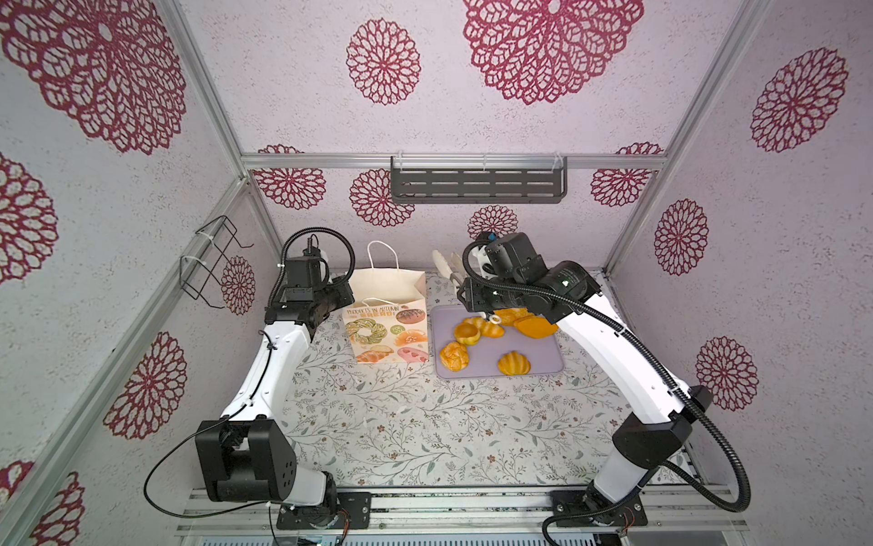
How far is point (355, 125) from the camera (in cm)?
88.8
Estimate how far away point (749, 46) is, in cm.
72.7
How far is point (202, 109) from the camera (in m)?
0.818
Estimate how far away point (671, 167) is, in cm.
94.7
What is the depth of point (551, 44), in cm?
75.6
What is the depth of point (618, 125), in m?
0.893
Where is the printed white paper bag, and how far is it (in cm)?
(385, 322), 86.5 cm
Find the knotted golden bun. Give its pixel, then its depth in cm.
(454, 356), 96.7 cm
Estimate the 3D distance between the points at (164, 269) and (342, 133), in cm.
53.2
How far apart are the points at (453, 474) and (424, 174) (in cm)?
79.0
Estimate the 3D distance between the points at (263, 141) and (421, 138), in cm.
42.6
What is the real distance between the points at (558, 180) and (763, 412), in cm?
70.6
